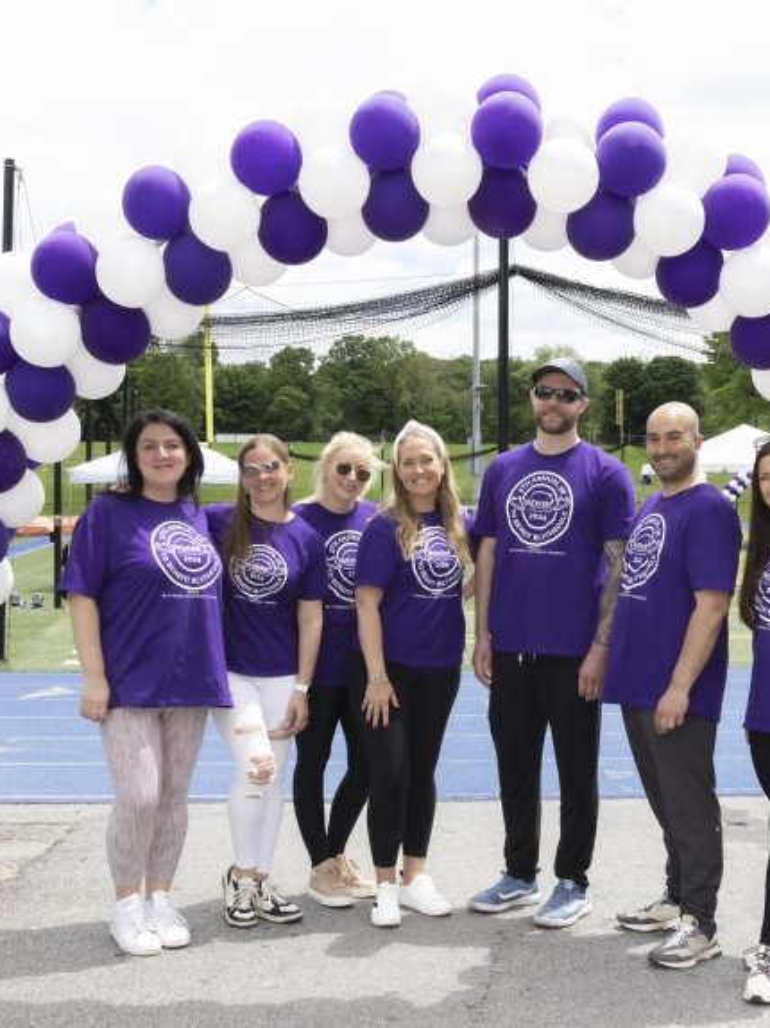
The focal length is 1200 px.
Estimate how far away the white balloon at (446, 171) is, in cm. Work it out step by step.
Edges: (446, 133), (446, 209)
True size ~ 25.2 cm
Size in pixels = 209 - 133 = 76 px
Depth = focal length * true size / size in pixels = 1200 * 25.2 / 76 = 397.9 cm
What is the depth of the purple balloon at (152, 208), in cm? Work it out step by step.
Edges: (156, 165), (156, 241)
True size ~ 25.9 cm
Size in pixels = 241 - 165 = 76 px
Depth = focal length * true size / size in pixels = 1200 * 25.9 / 76 = 408.9 cm
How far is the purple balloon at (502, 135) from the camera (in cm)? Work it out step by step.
Edges: (506, 91), (506, 170)
True size ~ 26.6 cm
Size in pixels = 170 - 91 = 79 px
Depth = focal length * true size / size in pixels = 1200 * 26.6 / 79 = 404.1 cm
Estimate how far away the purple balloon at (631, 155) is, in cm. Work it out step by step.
Edges: (631, 121), (631, 199)
True size ~ 25.9 cm
Size in pixels = 199 - 121 = 78 px
Depth = focal length * true size / size in pixels = 1200 * 25.9 / 78 = 398.5 cm
